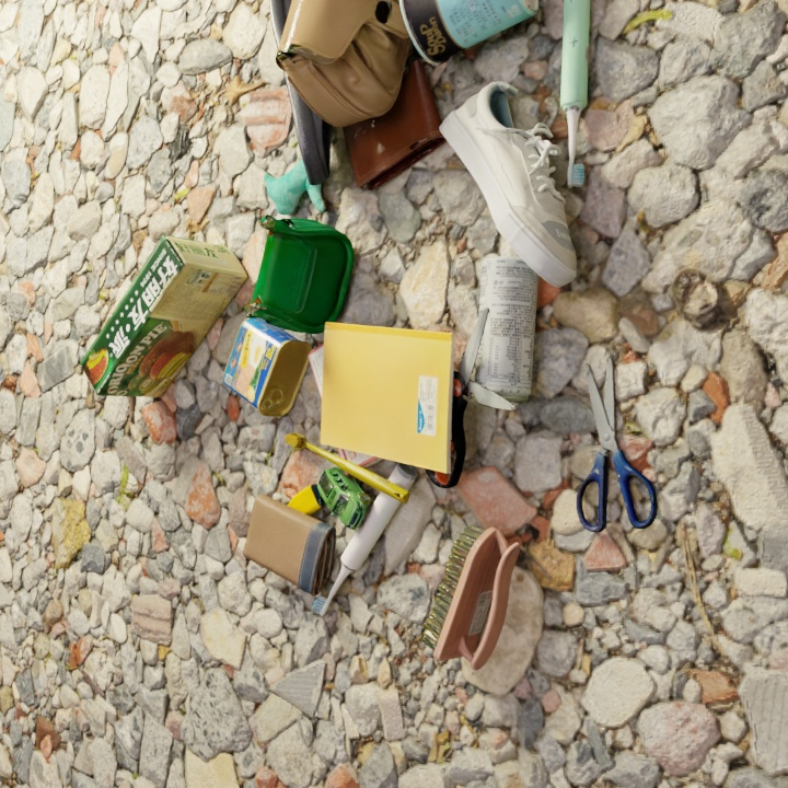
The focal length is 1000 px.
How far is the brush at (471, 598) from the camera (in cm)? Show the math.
Edges: (491, 527), (446, 661)
Physical span parallel to the image plane ≈ 14.5 cm
Apparent span = √((491 - 446)² + (661 - 527)²) = 141 px
Distance = focal length · physical span / apparent span = 1000 · 14.5 / 141 = 102.8 cm
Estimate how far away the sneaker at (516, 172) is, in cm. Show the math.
Edges: (473, 94), (575, 276)
Physical span parallel to the image plane ≈ 20.7 cm
Apparent span = √((575 - 473)² + (276 - 94)²) = 209 px
Distance = focal length · physical span / apparent span = 1000 · 20.7 / 209 = 99.0 cm
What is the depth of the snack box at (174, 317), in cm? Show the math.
Edges: (212, 244), (111, 395)
Physical span parallel to the image plane ≈ 24.0 cm
Apparent span = √((212 - 111)² + (395 - 244)²) = 182 px
Distance = focal length · physical span / apparent span = 1000 · 24.0 / 182 = 131.9 cm
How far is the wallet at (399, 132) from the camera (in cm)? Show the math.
Edges: (353, 177), (435, 97)
Physical span parallel to the image plane ≈ 12.9 cm
Apparent span = √((435 - 353)² + (177 - 97)²) = 115 px
Distance = focal length · physical span / apparent span = 1000 · 12.9 / 115 = 112.2 cm
